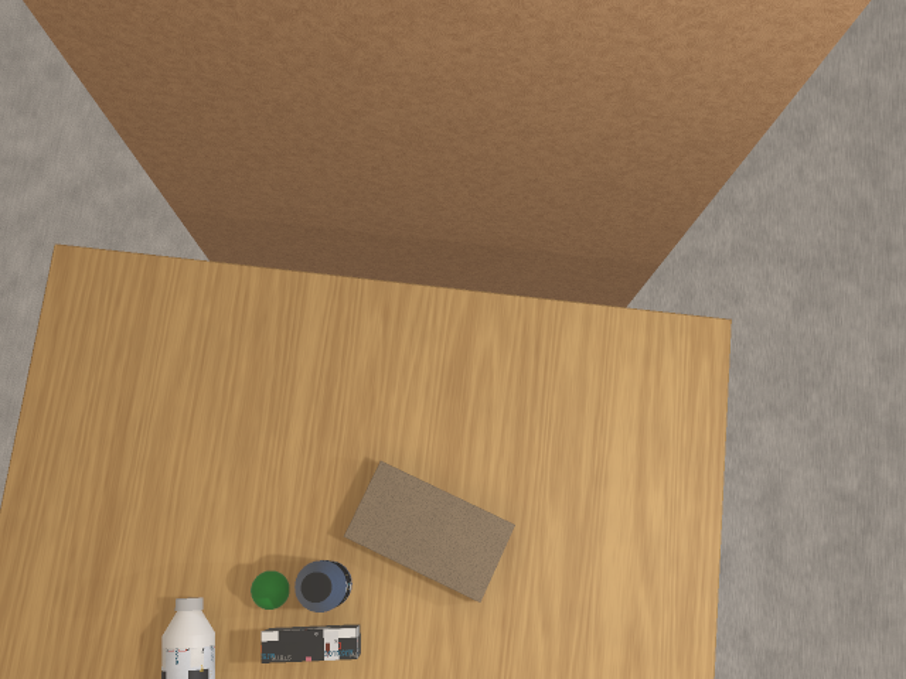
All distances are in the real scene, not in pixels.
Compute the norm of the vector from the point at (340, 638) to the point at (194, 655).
15.7 cm
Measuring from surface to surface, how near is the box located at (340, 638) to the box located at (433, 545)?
7.9 cm
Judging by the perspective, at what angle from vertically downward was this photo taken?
13°
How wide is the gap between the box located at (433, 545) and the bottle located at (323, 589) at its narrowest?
2.9 cm
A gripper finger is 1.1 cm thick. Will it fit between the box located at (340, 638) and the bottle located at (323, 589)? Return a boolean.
true
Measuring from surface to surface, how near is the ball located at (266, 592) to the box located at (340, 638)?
2.0 cm
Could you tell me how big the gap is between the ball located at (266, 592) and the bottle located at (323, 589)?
1.5 cm
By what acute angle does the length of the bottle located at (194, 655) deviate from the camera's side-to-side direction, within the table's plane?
88°
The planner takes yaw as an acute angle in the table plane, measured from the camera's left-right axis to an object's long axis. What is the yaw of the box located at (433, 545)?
25°
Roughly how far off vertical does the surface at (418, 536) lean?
90°
